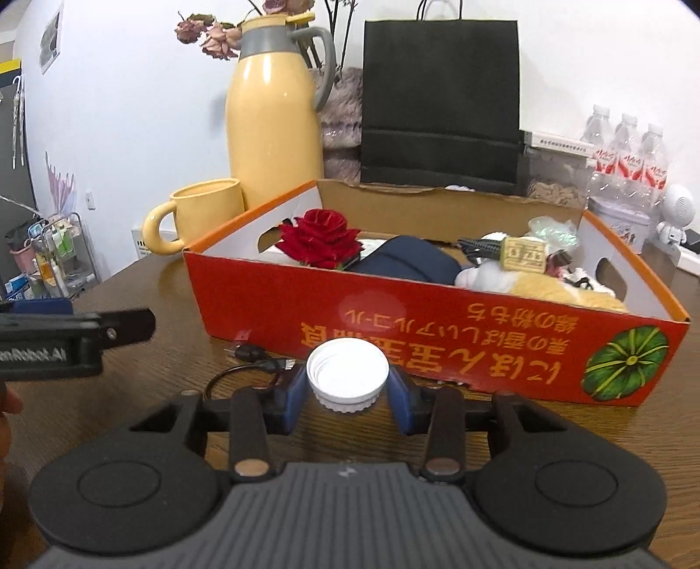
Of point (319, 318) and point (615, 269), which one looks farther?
point (615, 269)

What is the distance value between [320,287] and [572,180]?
1.450 feet

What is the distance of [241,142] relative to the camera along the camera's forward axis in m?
0.39

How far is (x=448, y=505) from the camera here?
4.4 cm

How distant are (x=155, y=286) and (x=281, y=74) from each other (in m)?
0.31

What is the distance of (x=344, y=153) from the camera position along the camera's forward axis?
0.53 metres

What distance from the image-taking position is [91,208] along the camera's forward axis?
44.65 inches

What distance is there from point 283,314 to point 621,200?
58.7cm

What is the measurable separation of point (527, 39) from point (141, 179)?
1.16 m

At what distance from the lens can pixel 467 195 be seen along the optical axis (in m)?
0.33

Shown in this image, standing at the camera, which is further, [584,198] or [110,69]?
[110,69]

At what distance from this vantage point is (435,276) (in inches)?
9.39

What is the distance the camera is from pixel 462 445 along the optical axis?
0.06 m

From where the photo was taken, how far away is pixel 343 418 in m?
0.17

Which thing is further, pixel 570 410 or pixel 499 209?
pixel 499 209

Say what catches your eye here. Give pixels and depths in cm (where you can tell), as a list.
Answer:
- black cable (246, 366)
- dark pouch (407, 258): 24.4 cm
- white bottle cap (348, 372): 14.2 cm
- wooden table (153, 307)
- red cardboard box (438, 324): 16.1 cm

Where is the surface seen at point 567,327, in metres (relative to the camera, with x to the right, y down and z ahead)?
(0.110, 0.017, 0.137)

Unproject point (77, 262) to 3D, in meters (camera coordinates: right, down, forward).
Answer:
(-1.464, -0.163, 1.304)
